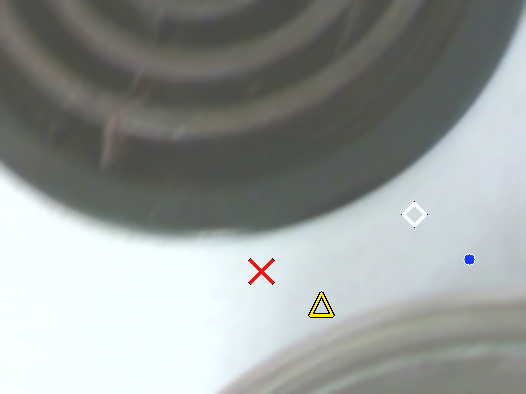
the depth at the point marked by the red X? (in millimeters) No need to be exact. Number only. 298
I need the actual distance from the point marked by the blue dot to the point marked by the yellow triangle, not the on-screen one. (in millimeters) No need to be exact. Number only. 43
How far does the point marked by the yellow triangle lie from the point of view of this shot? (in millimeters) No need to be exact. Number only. 292
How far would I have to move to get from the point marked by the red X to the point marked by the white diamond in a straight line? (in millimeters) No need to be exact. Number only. 46
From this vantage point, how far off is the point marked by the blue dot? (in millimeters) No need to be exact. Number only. 290
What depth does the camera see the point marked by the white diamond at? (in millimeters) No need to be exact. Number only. 296
